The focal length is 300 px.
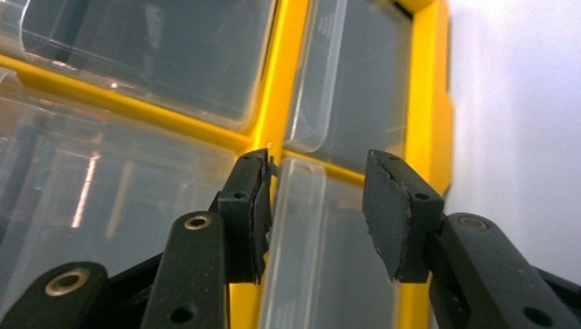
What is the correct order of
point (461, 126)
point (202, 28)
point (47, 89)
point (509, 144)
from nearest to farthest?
point (47, 89) < point (202, 28) < point (509, 144) < point (461, 126)

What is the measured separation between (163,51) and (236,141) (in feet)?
0.122

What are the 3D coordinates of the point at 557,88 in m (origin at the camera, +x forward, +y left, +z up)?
(0.138, -0.125, 0.036)

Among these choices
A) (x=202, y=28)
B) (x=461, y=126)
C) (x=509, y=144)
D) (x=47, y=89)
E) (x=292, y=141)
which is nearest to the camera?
(x=47, y=89)

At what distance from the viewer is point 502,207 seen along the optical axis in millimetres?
145

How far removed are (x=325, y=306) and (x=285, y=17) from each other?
0.124 m

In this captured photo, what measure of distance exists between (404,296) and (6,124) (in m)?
0.165

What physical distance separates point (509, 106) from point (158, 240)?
0.574 ft

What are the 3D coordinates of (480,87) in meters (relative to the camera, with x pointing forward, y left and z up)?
(0.169, -0.108, 0.045)

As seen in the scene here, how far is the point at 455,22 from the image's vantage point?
0.193 meters

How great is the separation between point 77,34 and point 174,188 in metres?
0.049

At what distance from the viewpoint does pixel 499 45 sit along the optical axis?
16.5 centimetres

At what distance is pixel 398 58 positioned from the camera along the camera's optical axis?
0.582 ft

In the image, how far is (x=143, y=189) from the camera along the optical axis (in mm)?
86

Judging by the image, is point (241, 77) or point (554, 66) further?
point (554, 66)

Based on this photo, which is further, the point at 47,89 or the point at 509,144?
the point at 509,144

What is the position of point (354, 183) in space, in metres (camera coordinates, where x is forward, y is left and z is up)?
(0.138, -0.029, -0.008)

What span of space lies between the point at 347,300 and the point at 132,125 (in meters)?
0.107

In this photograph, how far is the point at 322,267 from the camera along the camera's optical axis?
12.3 centimetres

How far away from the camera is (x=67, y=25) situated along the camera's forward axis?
79 mm

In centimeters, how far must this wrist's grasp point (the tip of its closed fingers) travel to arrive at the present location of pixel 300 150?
1.8

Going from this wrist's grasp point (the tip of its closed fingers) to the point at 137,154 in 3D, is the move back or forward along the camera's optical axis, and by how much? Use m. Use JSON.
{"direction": "back", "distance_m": 0.026}

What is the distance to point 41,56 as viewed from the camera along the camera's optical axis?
74 mm

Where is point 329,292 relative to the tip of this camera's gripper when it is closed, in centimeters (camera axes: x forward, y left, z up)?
(1.1, -0.7, -4.6)

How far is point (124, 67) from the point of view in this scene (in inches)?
3.40

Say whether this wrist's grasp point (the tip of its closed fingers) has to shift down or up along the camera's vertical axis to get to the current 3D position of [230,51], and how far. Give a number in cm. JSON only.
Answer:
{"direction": "up", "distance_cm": 4.8}

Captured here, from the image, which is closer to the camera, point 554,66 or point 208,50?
point 208,50
